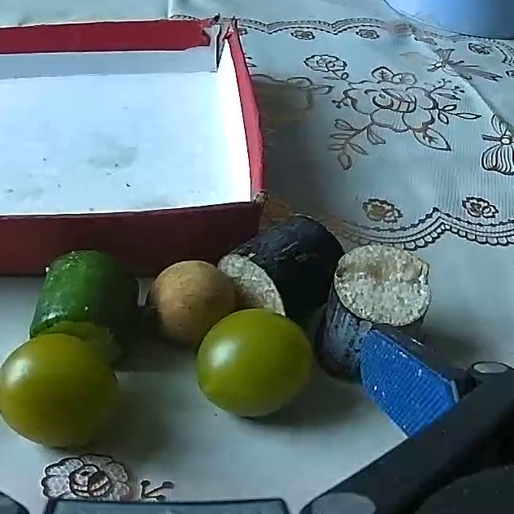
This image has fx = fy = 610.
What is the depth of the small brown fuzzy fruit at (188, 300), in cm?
20.1
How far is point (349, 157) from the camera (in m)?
0.306
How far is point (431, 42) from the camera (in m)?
0.445
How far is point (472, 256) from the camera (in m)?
0.239
